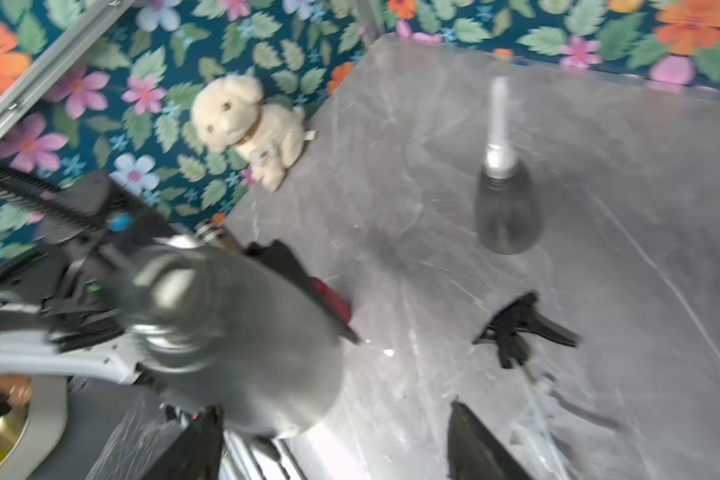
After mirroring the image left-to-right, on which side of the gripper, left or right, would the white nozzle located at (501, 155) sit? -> Left.
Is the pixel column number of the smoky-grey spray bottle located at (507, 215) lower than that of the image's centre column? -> No.
